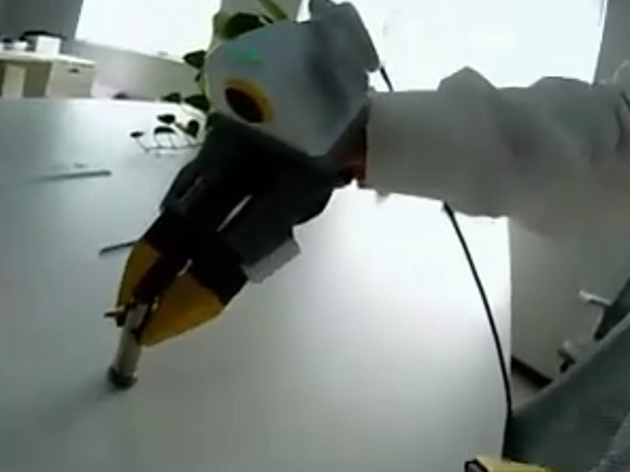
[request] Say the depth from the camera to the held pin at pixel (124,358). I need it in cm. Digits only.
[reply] 23.2
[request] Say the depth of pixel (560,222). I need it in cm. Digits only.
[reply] 27.9
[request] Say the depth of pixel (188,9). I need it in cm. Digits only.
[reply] 315.6
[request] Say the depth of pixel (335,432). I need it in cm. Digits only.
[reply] 27.4
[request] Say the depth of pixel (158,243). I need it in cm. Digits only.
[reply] 23.8
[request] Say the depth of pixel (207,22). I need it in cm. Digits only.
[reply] 310.0
